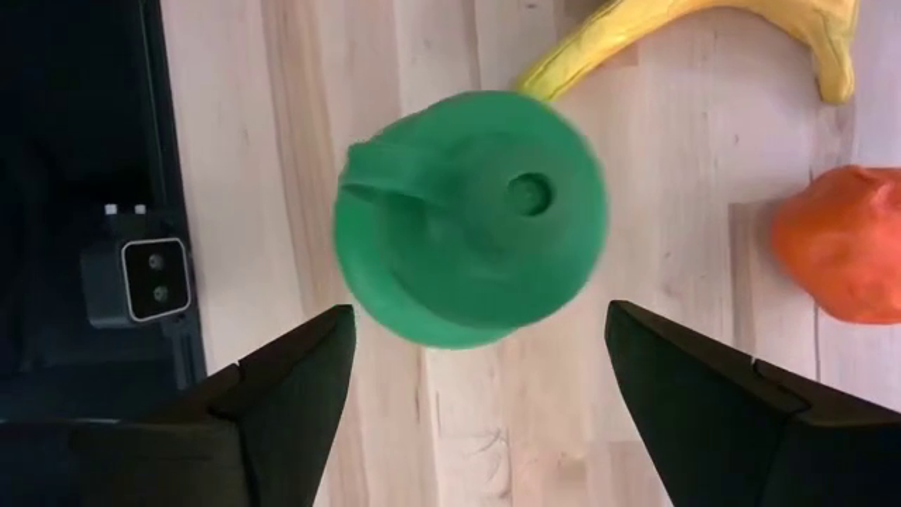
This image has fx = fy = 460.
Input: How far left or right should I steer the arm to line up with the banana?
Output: right by 170mm
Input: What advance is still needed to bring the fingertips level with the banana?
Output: 153mm
